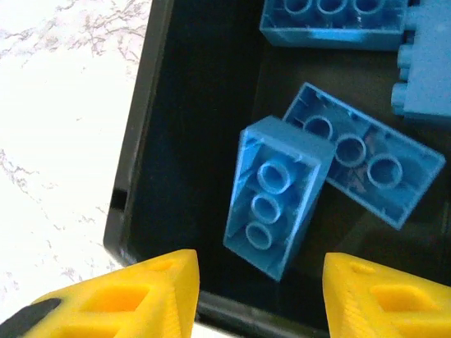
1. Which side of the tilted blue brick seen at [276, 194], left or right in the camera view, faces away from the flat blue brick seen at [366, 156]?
Left.
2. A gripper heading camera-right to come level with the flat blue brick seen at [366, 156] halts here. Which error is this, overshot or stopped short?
Stopped short.
